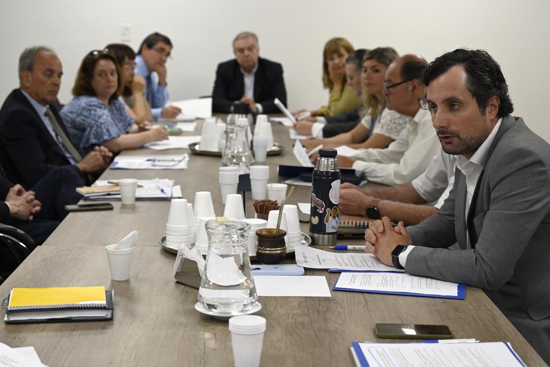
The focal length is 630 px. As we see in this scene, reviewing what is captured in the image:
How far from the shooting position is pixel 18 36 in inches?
267

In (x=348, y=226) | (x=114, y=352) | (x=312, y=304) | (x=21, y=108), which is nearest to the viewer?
(x=114, y=352)

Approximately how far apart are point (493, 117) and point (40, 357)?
1327 millimetres

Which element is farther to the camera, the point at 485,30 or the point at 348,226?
the point at 485,30

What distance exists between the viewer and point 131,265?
1.63m

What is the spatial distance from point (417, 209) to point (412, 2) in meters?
4.96

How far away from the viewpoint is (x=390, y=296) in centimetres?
145

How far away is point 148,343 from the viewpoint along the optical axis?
1.18 metres

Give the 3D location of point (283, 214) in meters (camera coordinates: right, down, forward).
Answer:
(0.02, 0.08, 1.70)

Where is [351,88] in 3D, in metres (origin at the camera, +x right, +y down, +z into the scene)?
(0.65, -0.80, 5.34)

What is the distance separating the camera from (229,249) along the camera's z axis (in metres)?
1.25

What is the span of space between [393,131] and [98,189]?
1845 mm

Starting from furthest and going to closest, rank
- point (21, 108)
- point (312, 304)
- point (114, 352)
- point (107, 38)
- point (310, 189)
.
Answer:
point (107, 38)
point (21, 108)
point (310, 189)
point (312, 304)
point (114, 352)

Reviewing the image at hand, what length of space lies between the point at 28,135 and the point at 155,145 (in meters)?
0.81

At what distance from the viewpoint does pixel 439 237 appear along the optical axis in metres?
2.01

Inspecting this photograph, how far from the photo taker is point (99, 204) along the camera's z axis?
89.4 inches

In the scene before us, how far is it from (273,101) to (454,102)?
451 cm

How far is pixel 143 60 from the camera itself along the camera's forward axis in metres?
6.09

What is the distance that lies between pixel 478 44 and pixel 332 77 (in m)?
1.31

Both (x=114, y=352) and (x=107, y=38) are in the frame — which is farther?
(x=107, y=38)

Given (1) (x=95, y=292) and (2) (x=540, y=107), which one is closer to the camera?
(1) (x=95, y=292)

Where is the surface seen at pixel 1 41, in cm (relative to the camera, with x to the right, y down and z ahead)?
(-293, -152, 678)

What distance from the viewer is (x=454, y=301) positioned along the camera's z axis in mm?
1434
